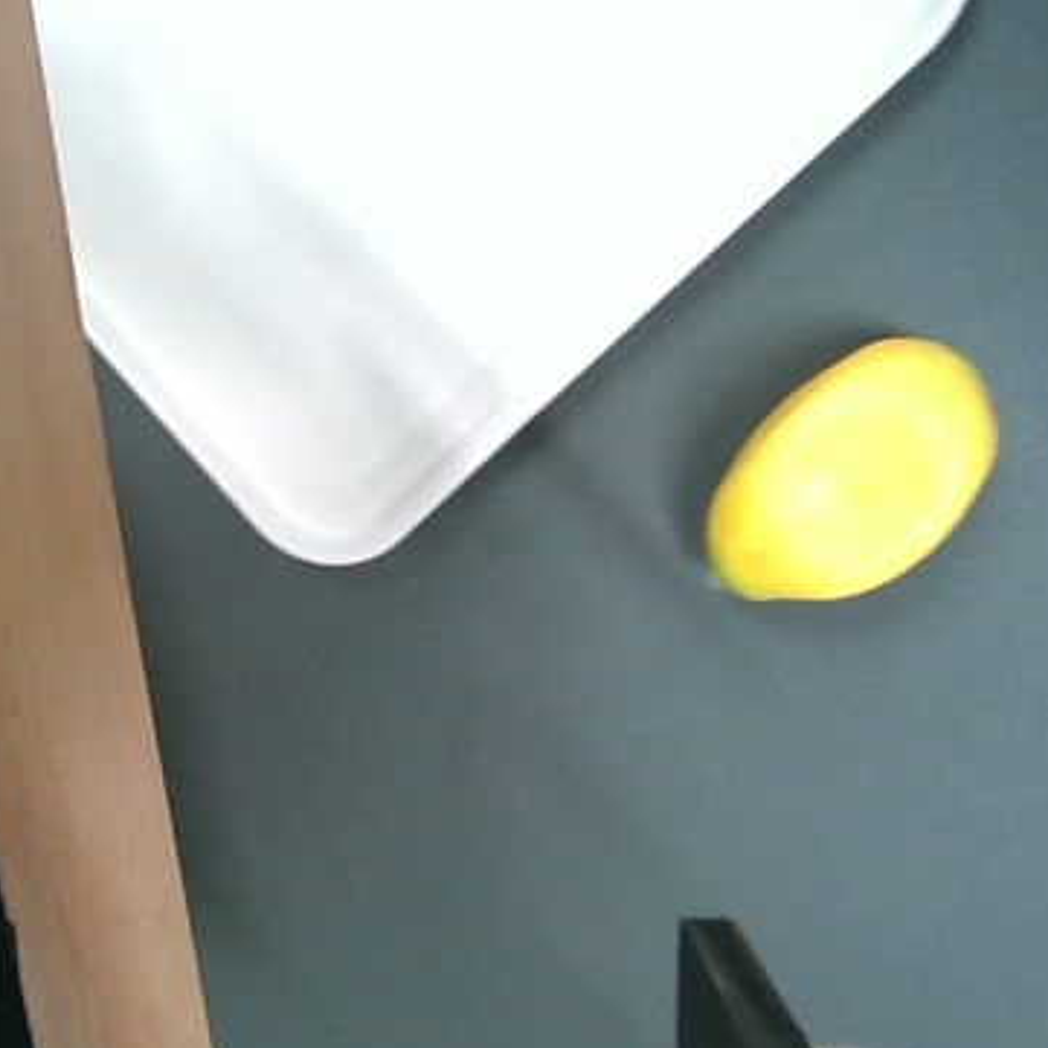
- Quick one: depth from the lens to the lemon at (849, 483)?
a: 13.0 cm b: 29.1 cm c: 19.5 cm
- b
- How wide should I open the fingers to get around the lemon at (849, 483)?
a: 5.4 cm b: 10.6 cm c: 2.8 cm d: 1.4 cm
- a
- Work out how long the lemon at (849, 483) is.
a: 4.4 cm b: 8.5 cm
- b
